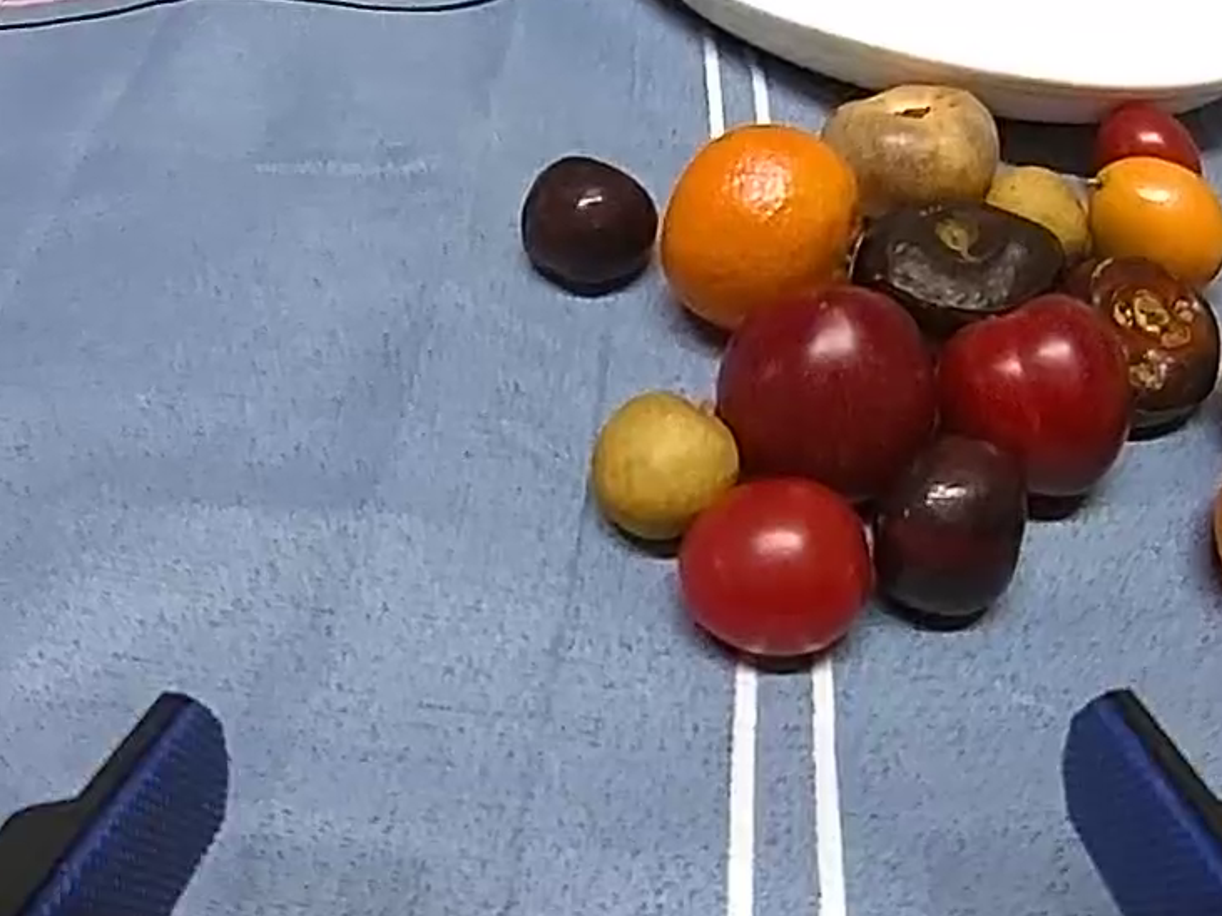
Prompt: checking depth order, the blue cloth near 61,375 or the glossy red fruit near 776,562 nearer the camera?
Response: the glossy red fruit

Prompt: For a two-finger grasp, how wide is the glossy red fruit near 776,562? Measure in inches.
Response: roughly 1.3 inches

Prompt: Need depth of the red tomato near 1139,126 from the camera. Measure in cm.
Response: roughly 24.7 centimetres

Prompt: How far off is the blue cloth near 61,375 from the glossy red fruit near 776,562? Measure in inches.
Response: roughly 6.9 inches

